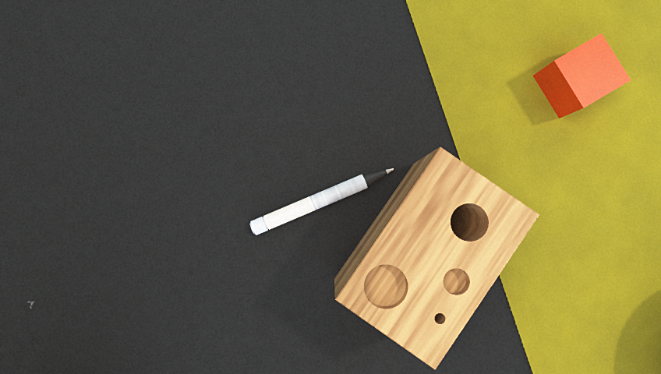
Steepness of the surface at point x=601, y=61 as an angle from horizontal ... 0 deg
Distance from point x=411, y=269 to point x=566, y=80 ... 0.13 m
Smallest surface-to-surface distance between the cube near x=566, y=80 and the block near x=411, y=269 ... 0.07 m
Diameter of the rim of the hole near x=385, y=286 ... 0.02 m
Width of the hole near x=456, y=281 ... 0.01 m
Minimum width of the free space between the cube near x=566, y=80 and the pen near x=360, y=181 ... 0.10 m
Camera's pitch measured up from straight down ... 3 deg
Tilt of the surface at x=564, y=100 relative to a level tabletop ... 90 deg
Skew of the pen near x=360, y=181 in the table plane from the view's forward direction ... 70 deg
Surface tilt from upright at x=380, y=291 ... 90 deg
